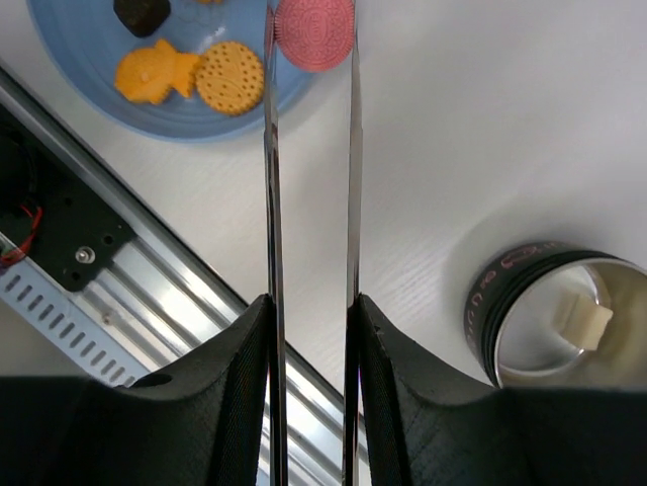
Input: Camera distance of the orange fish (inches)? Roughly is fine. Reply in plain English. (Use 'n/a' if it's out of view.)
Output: The orange fish sits 10 in from the camera.
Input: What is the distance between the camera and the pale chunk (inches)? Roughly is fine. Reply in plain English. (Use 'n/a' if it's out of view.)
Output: The pale chunk lies at roughly 11 in from the camera.
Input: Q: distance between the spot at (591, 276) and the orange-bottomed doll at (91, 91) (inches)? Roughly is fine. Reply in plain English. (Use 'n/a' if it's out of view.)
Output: n/a
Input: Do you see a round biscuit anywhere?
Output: yes
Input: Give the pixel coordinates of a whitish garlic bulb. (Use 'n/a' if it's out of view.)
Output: n/a
